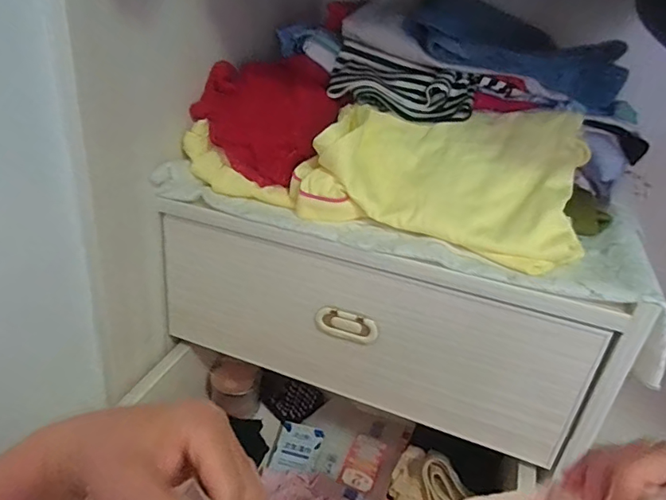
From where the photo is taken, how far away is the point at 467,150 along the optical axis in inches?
22.79

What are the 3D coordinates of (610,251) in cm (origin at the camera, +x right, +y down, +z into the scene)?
(28.7, 0.1, 54.3)

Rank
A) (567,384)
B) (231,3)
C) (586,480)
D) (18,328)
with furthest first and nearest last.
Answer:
(231,3) > (567,384) > (18,328) > (586,480)

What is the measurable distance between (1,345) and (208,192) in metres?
0.256

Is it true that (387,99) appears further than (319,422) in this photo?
No

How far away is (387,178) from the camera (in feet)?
1.872

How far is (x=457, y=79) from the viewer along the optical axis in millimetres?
647

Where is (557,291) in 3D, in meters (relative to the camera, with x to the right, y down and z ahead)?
(0.202, 0.037, 0.469)

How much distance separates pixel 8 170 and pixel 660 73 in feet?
2.954

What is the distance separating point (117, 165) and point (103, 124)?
0.158 ft

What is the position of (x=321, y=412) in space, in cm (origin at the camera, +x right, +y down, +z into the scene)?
(-1.9, 25.1, 77.5)

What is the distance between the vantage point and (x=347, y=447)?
734 mm

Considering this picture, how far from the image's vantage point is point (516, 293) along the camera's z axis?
1.598 ft

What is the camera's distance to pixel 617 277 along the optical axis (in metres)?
0.492

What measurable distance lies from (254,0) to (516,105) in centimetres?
41.9

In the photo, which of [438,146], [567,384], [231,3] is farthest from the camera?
[231,3]

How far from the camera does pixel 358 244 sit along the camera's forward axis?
0.514m

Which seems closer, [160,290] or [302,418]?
[160,290]

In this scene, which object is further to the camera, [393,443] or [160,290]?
[393,443]

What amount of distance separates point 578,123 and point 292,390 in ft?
1.800

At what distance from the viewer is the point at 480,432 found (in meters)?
0.579

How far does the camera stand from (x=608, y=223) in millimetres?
585

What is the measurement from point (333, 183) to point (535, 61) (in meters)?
0.294
